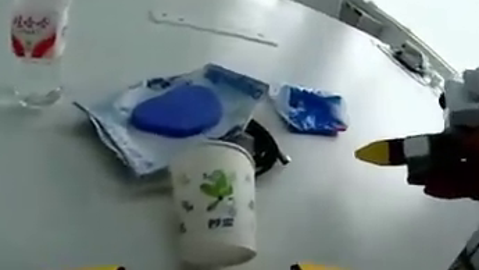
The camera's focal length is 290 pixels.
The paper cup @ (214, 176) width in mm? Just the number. 56
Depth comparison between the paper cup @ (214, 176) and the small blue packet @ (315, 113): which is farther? small blue packet
